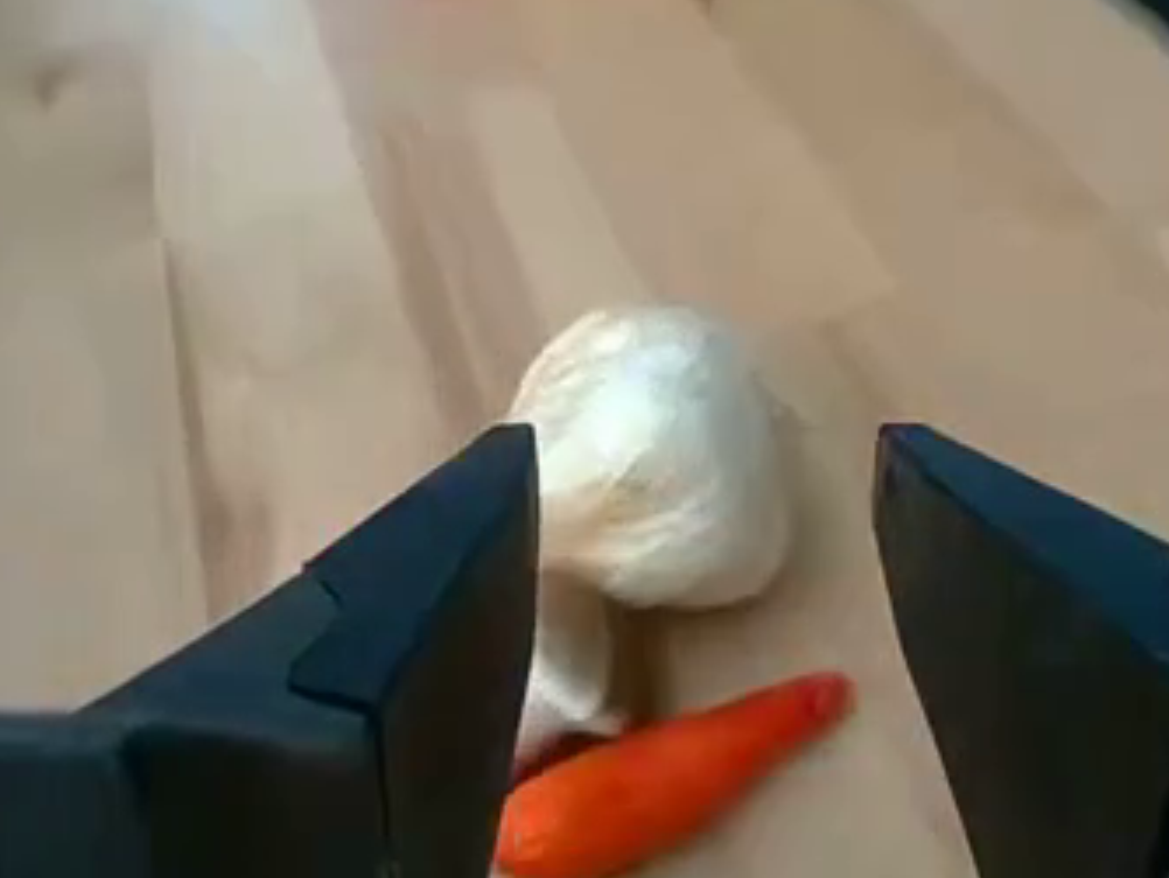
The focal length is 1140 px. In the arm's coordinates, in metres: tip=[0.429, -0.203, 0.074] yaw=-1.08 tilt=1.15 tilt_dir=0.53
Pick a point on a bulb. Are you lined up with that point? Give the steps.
Bulb: at (652, 459)
Going straight down, the gripper lands at: (731, 777)
Gap right in the image ≈ -0.008 m
Gap up in the image ≈ 0.030 m
Image right, in the arm's axes = (cos(yaw), sin(yaw)) = (cos(-1.08), sin(-1.08)) = (0.471, -0.882)
Image up, in the arm's axes = (-sin(yaw), cos(yaw)) = (0.882, 0.471)
Move = gap right × image right + gap up × image up = -0.008 × (0.471, -0.882) + 0.030 × (0.882, 0.471) = (0.023, 0.021) m
Target = tip + move = (0.429, -0.203) + (0.023, 0.021) = (0.452, -0.182) m
Distance to move = √(0.023² + 0.021²) = 0.031 m
Lined up (within 0.02 m)? 0.031 ≥ 0.02, so no
